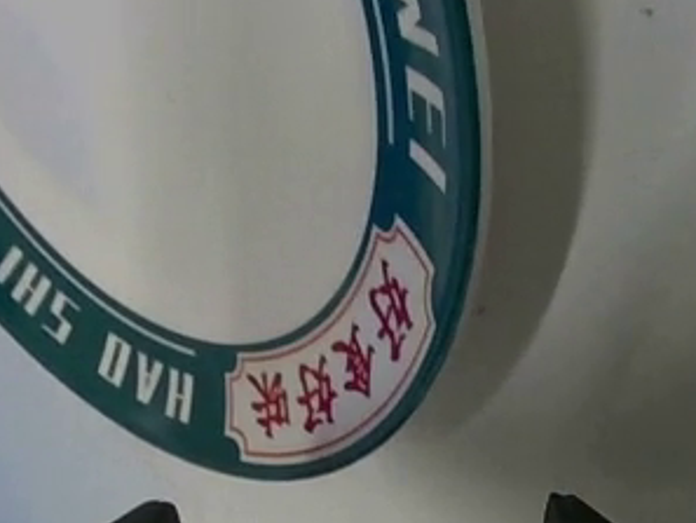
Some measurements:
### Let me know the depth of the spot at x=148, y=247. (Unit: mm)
~202 millimetres

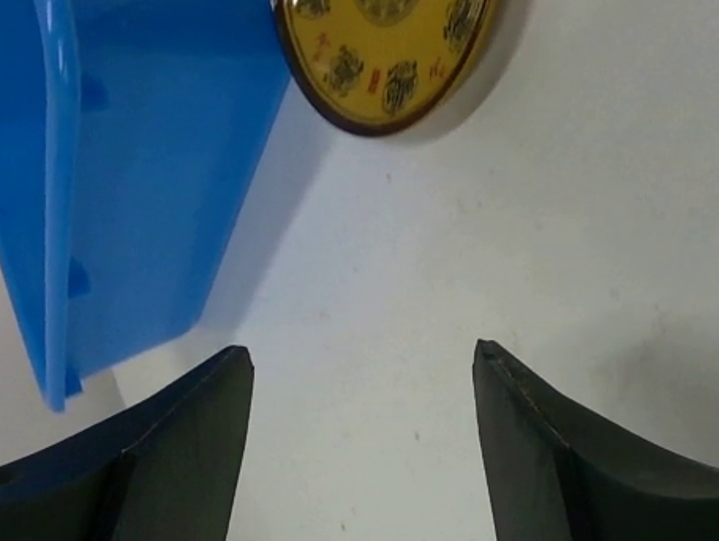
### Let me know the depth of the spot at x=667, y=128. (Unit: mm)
~175 millimetres

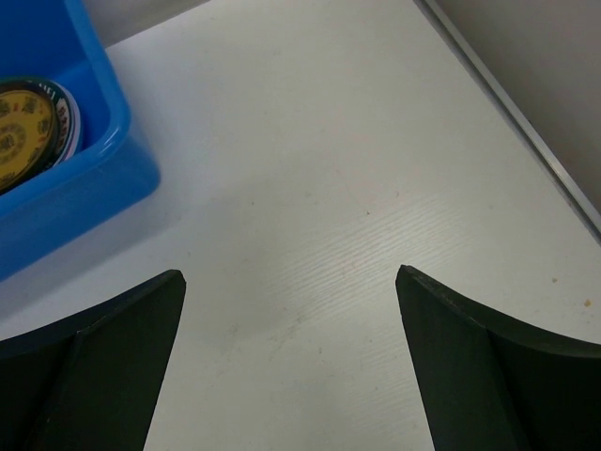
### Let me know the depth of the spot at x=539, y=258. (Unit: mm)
~346 millimetres

